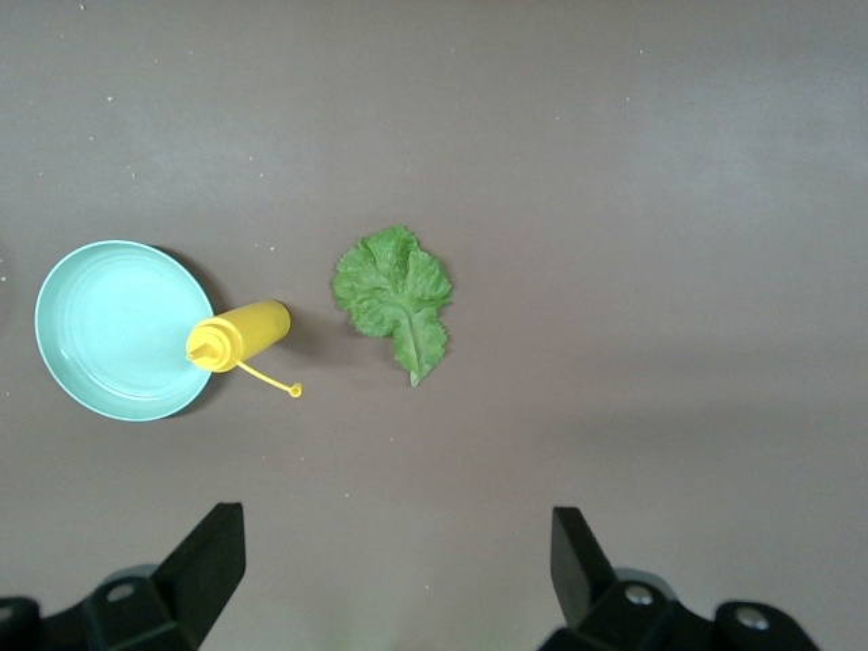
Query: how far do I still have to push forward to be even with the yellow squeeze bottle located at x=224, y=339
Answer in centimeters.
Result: about 27.1 cm
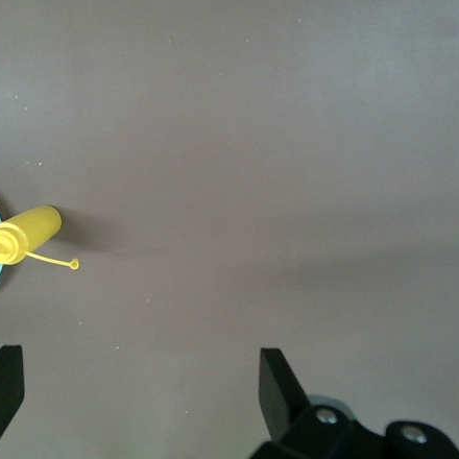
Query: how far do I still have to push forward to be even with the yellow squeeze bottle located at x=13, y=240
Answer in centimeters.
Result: about 26.6 cm
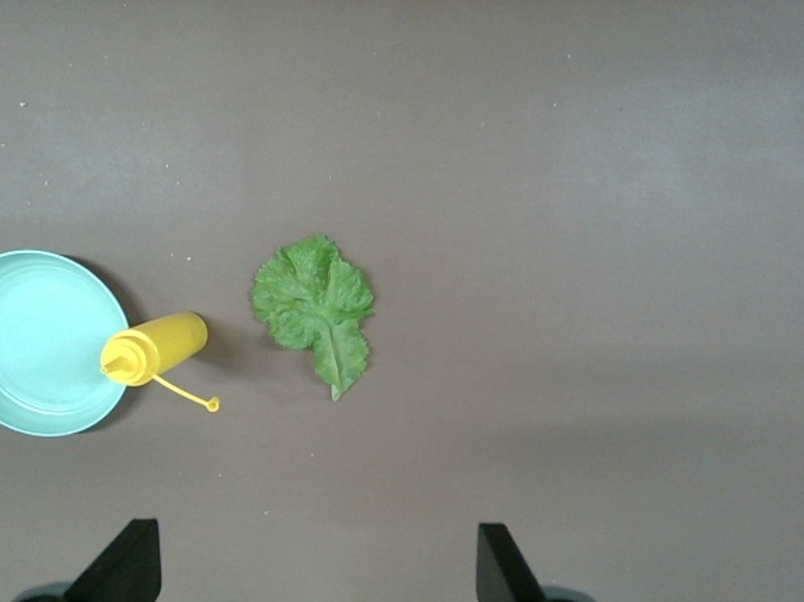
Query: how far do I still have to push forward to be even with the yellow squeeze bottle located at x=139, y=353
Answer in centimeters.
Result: about 27.2 cm
